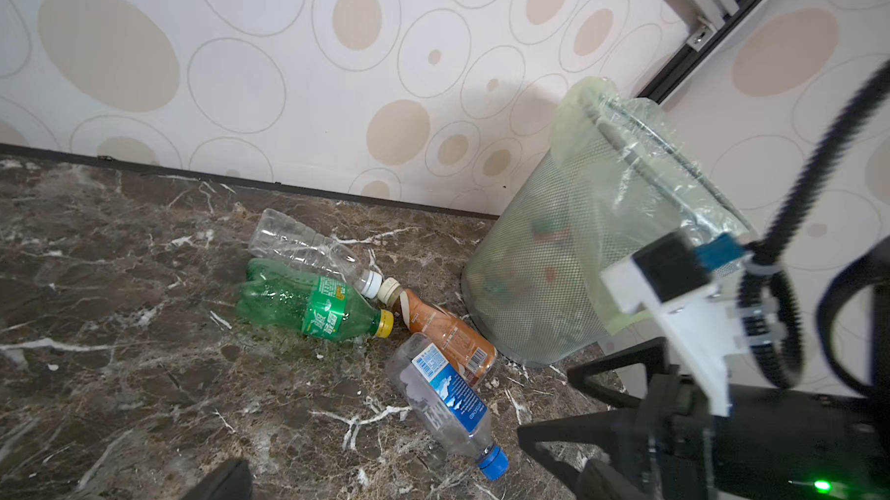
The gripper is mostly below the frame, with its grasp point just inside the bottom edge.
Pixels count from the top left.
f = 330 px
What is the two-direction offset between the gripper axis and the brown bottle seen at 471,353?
The alignment correction needed for the brown bottle seen at 471,353 in the gripper frame is 0.072 metres to the right and 0.147 metres down.
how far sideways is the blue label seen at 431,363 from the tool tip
About 0.024 metres to the right, I think.
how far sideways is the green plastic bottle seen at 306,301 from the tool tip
About 0.102 metres to the left, I think.
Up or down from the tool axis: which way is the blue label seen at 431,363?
To aim directly at the blue label seen at 431,363, the end effector must shift, in its own frame, down.
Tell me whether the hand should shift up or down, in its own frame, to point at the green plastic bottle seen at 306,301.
In the gripper's own frame, the vertical direction toward the green plastic bottle seen at 306,301 is down.
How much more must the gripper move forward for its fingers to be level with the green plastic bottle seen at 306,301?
The green plastic bottle seen at 306,301 is 0.230 metres ahead.
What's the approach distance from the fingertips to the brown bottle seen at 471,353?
I'd say 0.253 metres.
